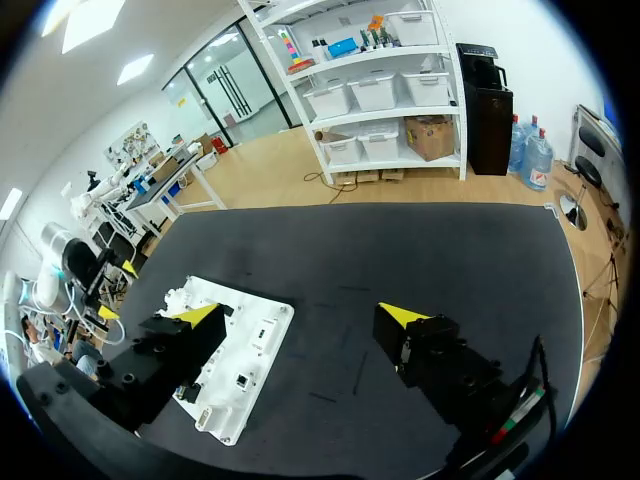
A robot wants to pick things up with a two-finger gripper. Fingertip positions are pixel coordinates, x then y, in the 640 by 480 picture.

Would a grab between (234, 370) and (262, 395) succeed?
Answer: Yes

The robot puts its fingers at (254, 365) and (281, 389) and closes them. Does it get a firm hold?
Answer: No

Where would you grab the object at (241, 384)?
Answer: [[245, 398], [249, 368]]

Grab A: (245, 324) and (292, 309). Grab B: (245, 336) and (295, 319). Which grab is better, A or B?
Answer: B

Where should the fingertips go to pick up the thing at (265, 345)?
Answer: [[257, 364], [276, 310]]

